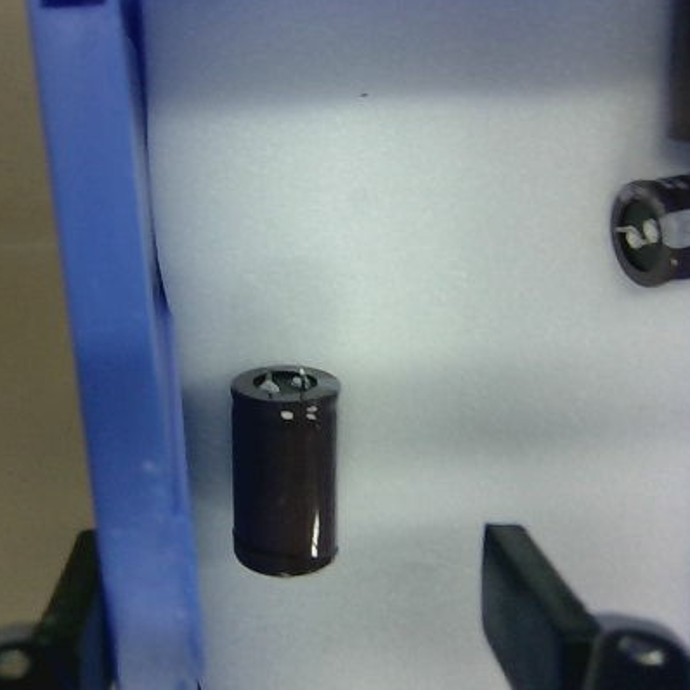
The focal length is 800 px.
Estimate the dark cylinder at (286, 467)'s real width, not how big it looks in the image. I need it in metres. The dark cylinder at (286, 467): about 0.029 metres.
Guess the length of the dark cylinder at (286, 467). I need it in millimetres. It's about 59 millimetres long.
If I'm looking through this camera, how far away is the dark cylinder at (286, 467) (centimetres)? Looks like 22.0 centimetres.
